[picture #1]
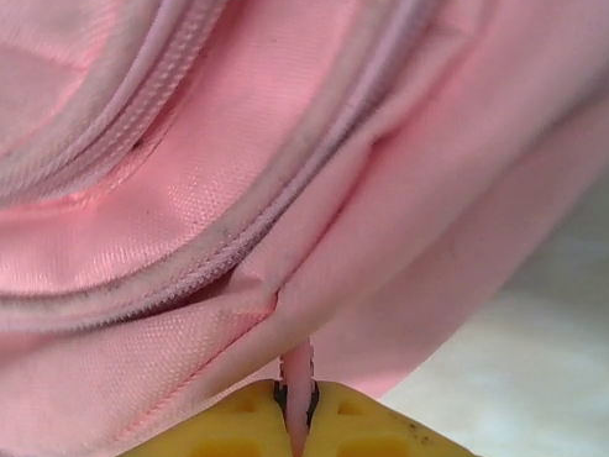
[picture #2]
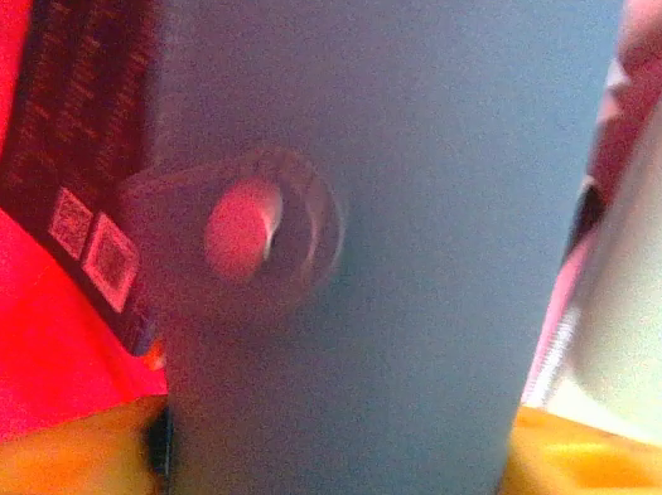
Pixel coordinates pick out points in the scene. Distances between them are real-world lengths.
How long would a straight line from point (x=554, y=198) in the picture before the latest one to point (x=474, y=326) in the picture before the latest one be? It's about 45 mm.
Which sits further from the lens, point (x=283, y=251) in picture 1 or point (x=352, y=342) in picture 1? Point (x=352, y=342) in picture 1 lies farther out.
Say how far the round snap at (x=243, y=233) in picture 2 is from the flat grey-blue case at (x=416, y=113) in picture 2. Estimated: 25 mm.
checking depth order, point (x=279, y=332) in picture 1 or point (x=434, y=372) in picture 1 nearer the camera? Should be point (x=279, y=332) in picture 1.
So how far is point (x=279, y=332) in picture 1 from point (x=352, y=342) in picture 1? Looks like 50 mm.
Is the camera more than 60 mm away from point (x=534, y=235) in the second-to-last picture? yes
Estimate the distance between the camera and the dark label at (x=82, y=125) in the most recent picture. Roughly 203 mm.
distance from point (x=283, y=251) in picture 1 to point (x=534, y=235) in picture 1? Just about 79 mm.
